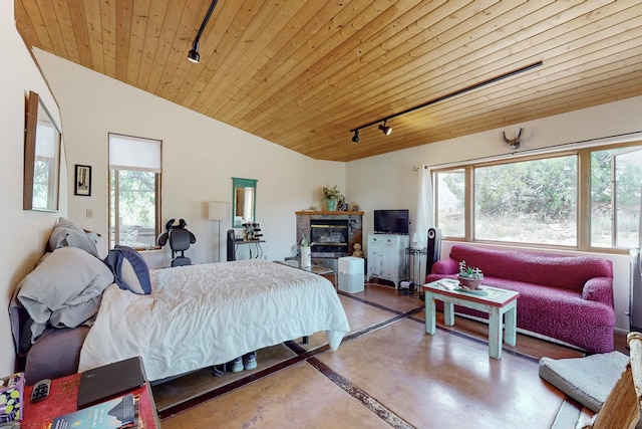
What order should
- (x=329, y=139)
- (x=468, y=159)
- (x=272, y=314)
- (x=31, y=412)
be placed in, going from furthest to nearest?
(x=329, y=139), (x=468, y=159), (x=272, y=314), (x=31, y=412)

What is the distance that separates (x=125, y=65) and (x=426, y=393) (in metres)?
5.00

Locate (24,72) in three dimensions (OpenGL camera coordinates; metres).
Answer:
(-1.66, 0.79, -1.55)

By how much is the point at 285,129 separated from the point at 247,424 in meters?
4.24

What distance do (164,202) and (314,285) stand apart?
3.29m

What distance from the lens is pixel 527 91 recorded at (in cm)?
307

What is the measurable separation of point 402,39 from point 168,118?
3.84m

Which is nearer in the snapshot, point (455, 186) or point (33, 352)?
point (33, 352)

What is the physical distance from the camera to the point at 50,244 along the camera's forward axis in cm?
197

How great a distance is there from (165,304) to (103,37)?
3241 millimetres

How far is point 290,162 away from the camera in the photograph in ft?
19.4

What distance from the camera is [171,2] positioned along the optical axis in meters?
2.45

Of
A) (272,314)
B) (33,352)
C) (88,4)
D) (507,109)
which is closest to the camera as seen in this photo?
(33,352)

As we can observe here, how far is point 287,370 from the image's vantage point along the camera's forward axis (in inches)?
93.0

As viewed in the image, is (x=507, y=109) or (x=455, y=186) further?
(x=455, y=186)

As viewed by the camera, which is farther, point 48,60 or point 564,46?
point 48,60

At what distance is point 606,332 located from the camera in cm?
252

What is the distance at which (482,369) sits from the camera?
237 cm

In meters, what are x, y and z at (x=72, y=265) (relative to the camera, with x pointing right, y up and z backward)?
(-1.47, -0.30, -1.64)

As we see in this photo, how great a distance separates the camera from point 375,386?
2141mm

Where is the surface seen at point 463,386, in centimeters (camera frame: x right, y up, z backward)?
(110, -132, -214)

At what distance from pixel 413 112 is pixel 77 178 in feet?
15.6

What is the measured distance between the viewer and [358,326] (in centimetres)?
327
